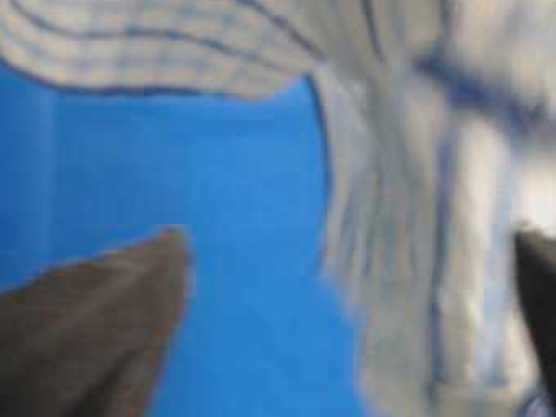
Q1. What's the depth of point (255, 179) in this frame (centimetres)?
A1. 55.8cm from the camera.

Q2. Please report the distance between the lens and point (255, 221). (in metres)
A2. About 0.549m.

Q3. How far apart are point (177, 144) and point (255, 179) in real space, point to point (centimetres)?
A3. It's about 4.7cm.

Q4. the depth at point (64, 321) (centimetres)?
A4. Estimated at 11.8cm.

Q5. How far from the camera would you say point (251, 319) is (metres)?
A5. Roughly 0.530m.

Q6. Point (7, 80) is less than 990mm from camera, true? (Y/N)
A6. Y.

